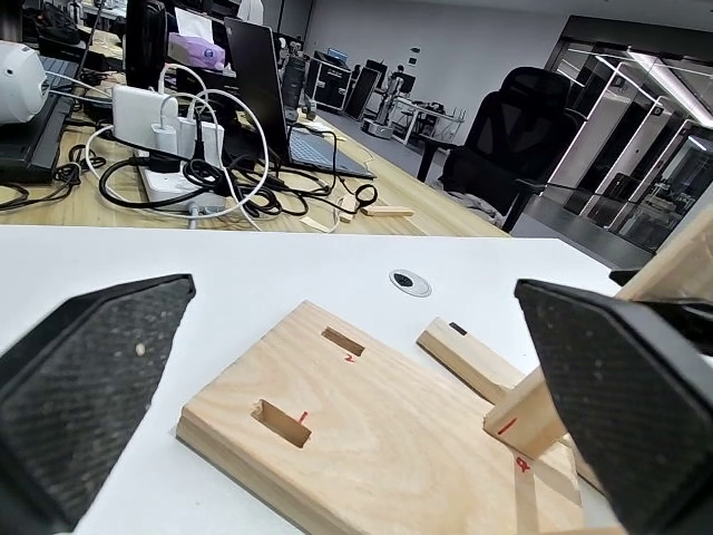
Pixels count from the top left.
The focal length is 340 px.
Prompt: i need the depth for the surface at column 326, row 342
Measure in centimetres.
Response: 27.4

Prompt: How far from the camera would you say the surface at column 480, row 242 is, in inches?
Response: 28.1

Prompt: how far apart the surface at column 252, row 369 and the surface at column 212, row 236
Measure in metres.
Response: 0.230

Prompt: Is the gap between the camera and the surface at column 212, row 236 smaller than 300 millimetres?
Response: No.

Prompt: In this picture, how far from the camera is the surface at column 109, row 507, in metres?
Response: 0.165

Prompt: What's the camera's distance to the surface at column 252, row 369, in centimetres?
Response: 23.0

